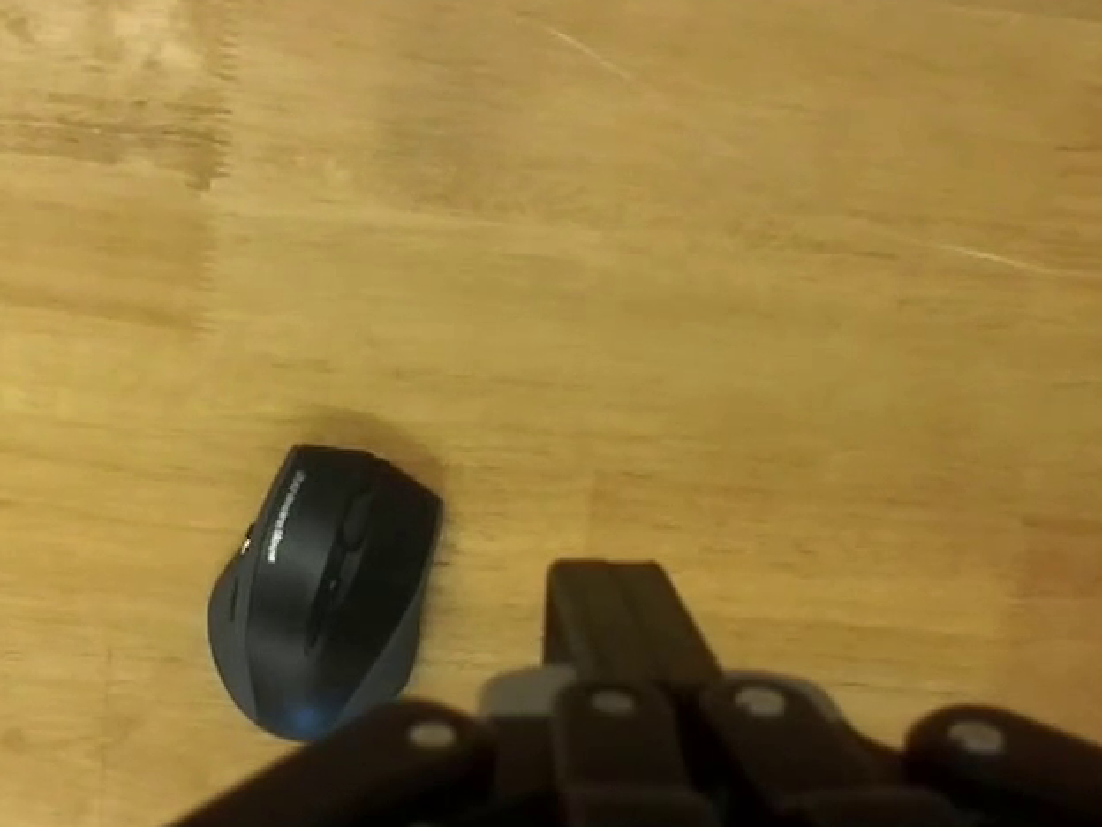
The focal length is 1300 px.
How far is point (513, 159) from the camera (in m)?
0.403
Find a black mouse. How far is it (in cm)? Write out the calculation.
Pixel: (317, 596)
Edges: (222, 575), (422, 613)
Span in pixels = √((422 - 222)² + (613 - 575)²) = 204 px
Real span ≈ 6.5 cm
Distance from the camera = focal length × real span / span in pixels = 1300 × 6.5 / 204 = 41.4 cm
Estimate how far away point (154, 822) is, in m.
0.468
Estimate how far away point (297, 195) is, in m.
0.407
